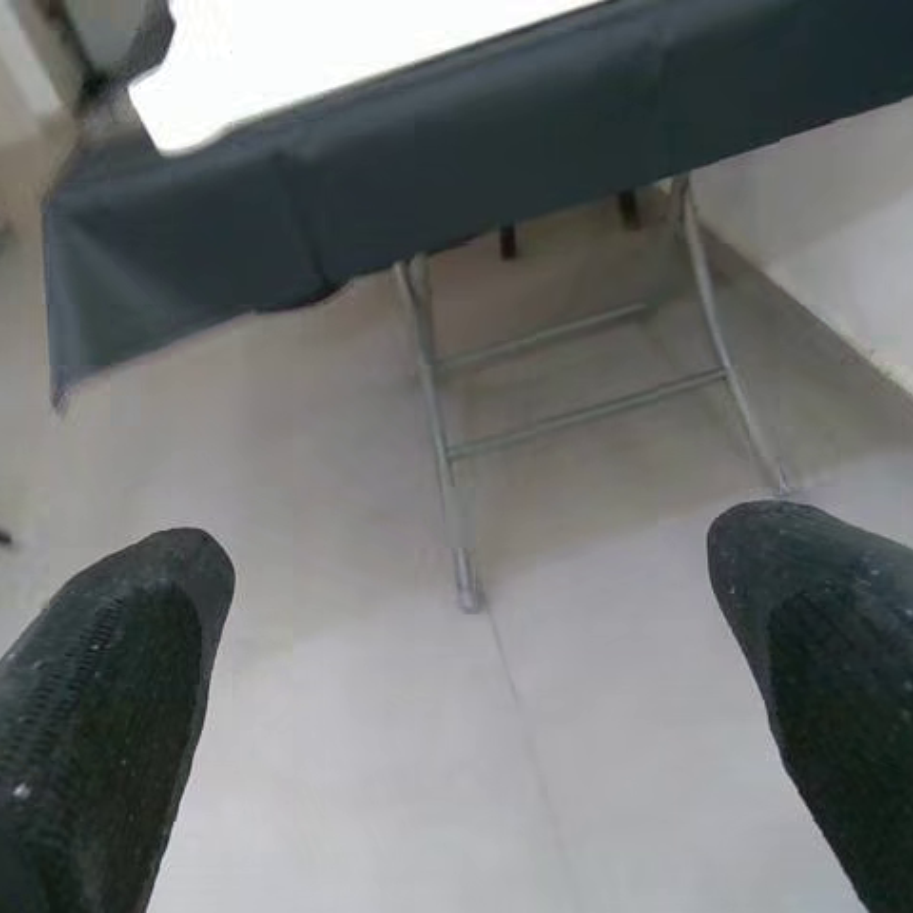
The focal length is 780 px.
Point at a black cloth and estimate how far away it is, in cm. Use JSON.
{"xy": [602, 99], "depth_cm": 47.7}
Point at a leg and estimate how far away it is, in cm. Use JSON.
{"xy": [417, 280], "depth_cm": 105.8}
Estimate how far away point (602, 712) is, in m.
0.912
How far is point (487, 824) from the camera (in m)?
0.853
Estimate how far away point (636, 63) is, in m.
0.468
